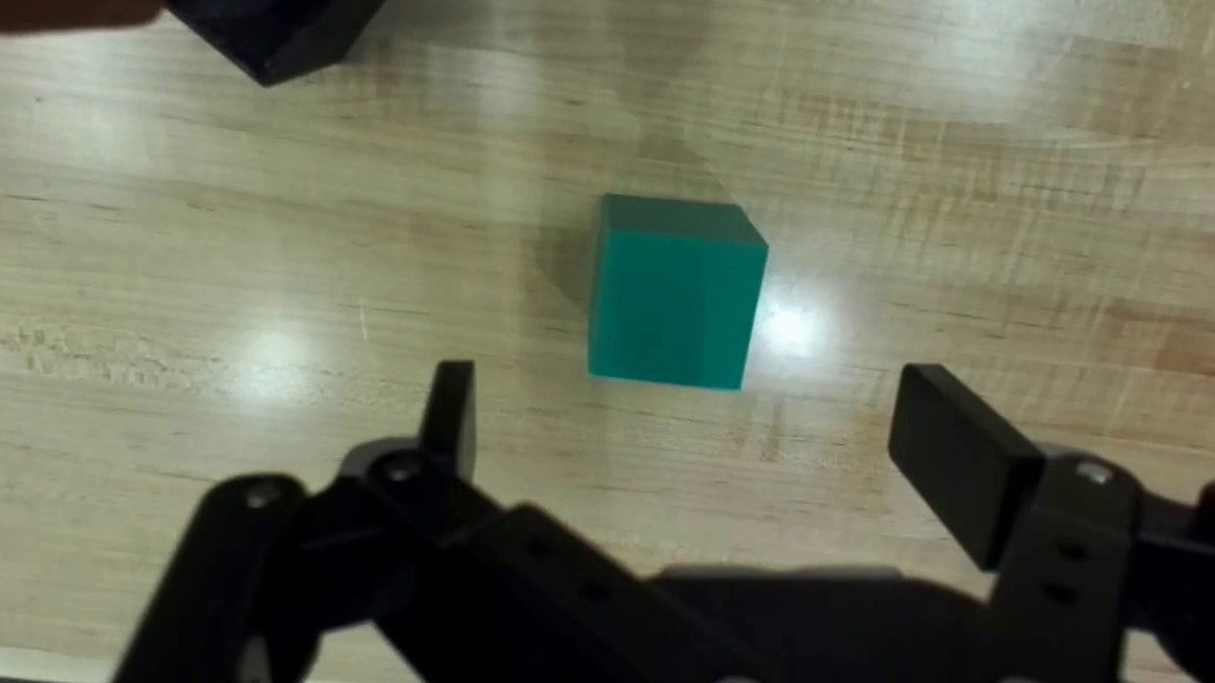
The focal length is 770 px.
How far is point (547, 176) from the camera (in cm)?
24.9
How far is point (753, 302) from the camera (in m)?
0.211
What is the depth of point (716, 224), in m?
0.224
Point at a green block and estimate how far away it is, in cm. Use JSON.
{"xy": [682, 249], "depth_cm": 20.9}
